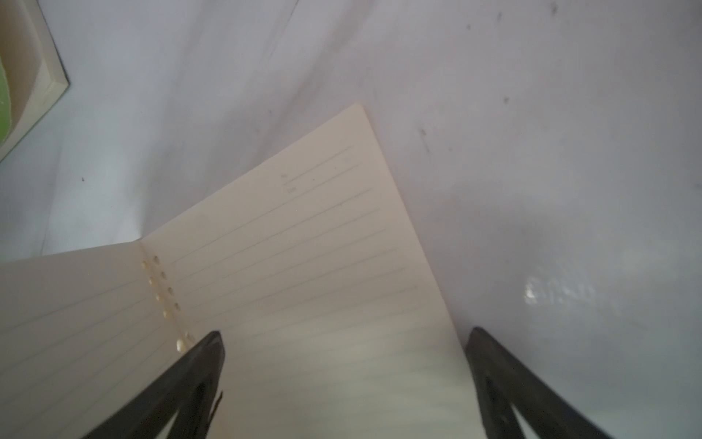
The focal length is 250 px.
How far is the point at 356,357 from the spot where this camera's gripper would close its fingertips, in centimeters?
1.9

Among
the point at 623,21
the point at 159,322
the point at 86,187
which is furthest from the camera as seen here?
the point at 86,187

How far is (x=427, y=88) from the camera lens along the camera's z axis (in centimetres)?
8.7

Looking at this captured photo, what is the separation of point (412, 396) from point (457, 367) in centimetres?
2.4

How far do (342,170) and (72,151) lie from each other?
0.584ft

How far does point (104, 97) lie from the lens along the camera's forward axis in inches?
5.41

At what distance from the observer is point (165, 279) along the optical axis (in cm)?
14.0

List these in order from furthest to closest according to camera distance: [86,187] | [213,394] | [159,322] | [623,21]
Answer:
[86,187]
[159,322]
[213,394]
[623,21]

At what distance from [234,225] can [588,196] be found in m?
0.139

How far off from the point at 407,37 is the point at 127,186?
16.4cm

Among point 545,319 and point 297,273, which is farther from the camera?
point 297,273

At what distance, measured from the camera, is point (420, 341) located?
3.97 inches

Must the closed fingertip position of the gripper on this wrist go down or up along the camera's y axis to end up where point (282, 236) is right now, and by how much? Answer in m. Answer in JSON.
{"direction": "up", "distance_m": 0.041}

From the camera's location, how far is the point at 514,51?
0.078 meters

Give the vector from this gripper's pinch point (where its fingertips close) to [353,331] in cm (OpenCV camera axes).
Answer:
(0.3, -0.1, 1.4)

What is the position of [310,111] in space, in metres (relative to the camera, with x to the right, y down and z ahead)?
(-0.014, -0.039, 0.102)

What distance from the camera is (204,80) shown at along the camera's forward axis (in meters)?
0.115

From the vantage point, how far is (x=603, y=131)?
75 millimetres

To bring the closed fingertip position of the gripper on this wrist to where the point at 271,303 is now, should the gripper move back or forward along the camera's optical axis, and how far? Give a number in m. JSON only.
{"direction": "forward", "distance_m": 0.025}

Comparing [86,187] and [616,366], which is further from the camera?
[86,187]

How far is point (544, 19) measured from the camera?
75 millimetres

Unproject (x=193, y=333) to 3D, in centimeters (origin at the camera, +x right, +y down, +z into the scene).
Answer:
(-8.6, 6.4, 14.0)

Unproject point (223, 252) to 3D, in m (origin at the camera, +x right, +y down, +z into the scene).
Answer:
(-0.061, 0.018, 0.124)

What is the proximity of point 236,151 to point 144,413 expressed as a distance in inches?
3.61

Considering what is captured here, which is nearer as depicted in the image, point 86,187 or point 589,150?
point 589,150

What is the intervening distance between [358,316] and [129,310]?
0.371 ft

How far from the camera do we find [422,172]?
0.300ft
